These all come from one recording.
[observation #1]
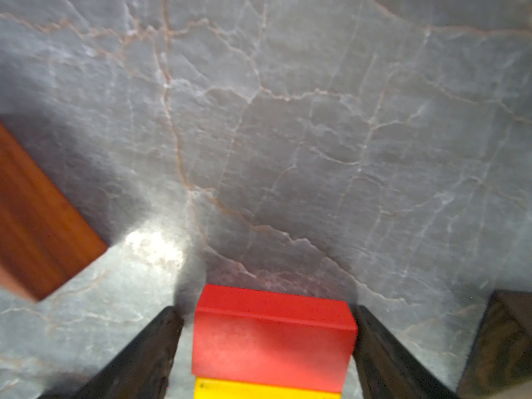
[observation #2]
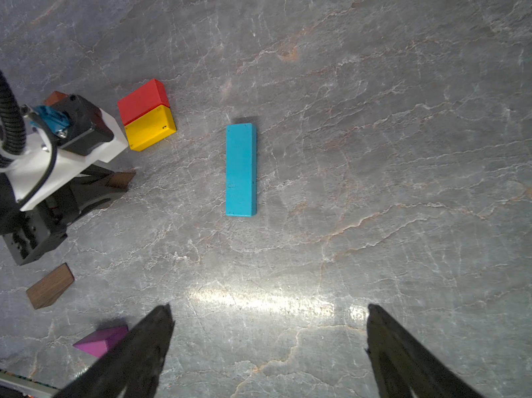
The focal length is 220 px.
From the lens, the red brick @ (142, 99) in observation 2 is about 256 mm away.
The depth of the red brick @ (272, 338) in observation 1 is 82 mm.
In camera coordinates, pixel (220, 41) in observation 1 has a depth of 69 mm.
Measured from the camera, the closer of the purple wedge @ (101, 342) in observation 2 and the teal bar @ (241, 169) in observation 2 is the teal bar.
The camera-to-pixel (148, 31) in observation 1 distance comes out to 68 mm.
